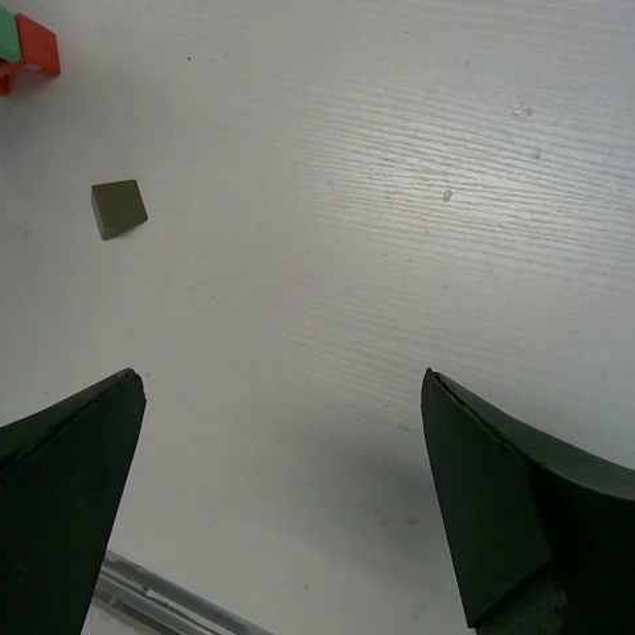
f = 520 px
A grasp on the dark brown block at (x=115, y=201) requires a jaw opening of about 3.1 cm.
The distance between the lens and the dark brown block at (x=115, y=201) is 33.4 cm.
